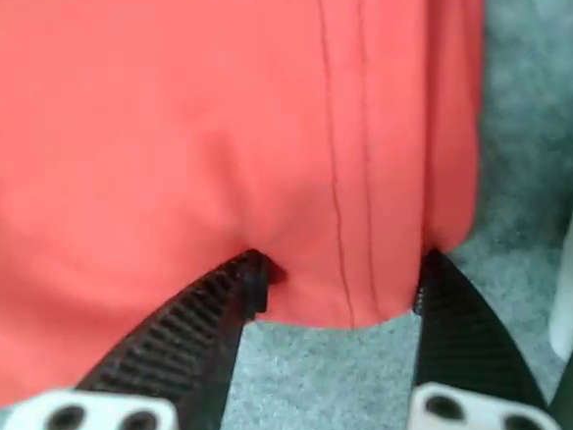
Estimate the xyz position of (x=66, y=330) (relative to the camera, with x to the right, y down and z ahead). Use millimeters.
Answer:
(-66, 34, 135)

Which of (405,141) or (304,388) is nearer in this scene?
(405,141)

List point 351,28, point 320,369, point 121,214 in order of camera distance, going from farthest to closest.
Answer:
point 320,369 → point 121,214 → point 351,28

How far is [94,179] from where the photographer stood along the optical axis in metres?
0.11

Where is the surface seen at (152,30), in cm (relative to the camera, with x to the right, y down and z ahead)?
(-2.9, -4.1, 9.8)

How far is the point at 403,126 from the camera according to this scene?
99 mm

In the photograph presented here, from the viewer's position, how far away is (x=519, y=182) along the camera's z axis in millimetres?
108

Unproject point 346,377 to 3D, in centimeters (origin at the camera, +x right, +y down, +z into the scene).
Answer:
(1.9, 5.1, 14.2)

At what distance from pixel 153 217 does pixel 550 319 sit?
0.11m

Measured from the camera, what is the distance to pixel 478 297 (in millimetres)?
101

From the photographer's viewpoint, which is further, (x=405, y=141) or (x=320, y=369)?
(x=320, y=369)

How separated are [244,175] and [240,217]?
12mm

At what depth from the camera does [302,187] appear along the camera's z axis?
0.11 meters

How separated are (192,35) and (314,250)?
60mm

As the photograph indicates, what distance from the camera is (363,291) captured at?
12.1 centimetres

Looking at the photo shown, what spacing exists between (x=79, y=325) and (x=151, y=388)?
0.205 feet

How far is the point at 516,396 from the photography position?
79mm

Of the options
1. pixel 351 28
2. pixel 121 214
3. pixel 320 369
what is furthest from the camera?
pixel 320 369

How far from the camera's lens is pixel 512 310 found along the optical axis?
0.13 m

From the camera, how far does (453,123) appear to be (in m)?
0.10

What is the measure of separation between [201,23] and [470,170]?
0.07 metres

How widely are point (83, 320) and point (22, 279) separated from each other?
0.02 m

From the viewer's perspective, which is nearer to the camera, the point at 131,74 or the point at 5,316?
the point at 131,74
